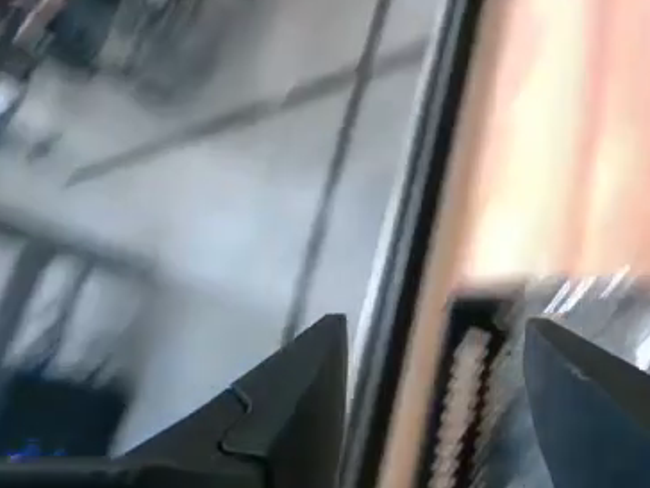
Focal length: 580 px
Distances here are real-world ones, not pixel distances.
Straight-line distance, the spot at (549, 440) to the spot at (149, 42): 390 cm.
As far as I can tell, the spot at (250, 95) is 296 cm from the camera.
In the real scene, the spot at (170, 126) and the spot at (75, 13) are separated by 78 cm, point to point.
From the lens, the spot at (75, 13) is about 344 cm away.
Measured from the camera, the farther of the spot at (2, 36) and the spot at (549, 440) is the spot at (2, 36).
